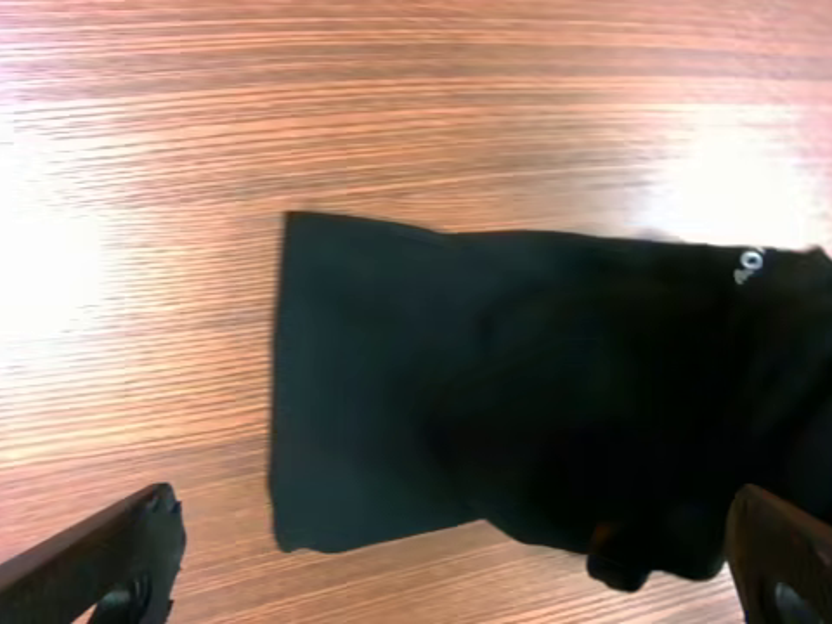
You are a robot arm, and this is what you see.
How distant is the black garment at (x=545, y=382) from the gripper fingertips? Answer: Around 18.5 centimeters
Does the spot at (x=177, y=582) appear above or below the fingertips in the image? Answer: Below
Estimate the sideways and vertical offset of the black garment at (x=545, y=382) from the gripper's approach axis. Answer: Right: 4.2 centimeters, down: 7.9 centimeters
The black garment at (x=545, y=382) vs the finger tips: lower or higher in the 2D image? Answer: Higher
